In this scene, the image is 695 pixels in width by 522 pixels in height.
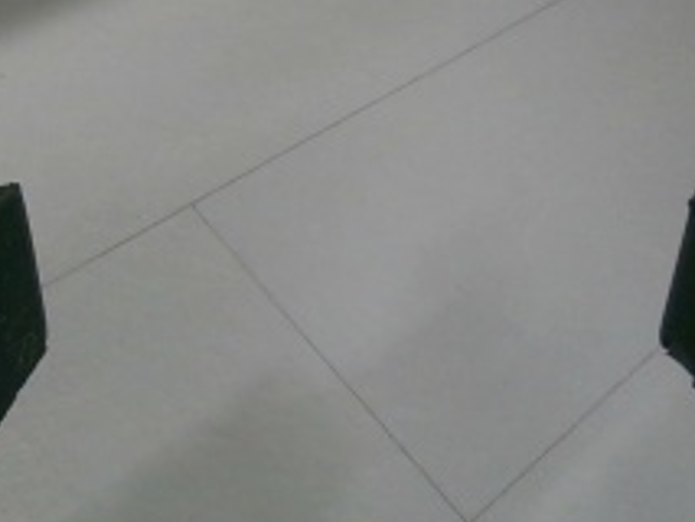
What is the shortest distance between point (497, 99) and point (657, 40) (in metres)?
0.061

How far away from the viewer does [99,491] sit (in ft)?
0.419

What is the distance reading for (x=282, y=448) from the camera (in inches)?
5.38

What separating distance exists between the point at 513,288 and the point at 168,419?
8.2cm

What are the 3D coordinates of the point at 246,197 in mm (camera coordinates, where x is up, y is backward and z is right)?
(15, -169, -24)

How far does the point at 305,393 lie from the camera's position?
0.144m

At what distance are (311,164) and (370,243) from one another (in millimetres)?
26

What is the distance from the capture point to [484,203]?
0.177 metres

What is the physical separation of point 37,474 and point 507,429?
0.092 m

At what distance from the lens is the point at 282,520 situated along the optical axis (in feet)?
0.424

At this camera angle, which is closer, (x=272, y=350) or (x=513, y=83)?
(x=272, y=350)

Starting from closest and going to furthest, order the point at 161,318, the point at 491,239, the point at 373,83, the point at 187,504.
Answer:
the point at 187,504 < the point at 161,318 < the point at 491,239 < the point at 373,83

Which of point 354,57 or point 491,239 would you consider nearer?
point 491,239

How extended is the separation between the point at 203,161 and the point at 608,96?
11.4 centimetres

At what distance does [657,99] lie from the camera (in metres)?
0.205

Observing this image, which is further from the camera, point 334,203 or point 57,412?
point 334,203

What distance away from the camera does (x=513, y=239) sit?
0.172m

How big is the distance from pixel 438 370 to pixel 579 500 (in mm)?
37

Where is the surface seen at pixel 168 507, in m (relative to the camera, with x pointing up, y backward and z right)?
(-0.045, -0.128, -0.033)

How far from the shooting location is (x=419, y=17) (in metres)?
0.212

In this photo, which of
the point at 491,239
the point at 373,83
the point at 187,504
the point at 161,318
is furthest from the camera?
the point at 373,83

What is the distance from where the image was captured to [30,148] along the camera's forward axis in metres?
0.169

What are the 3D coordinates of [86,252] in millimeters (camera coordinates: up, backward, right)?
(2, -155, -58)
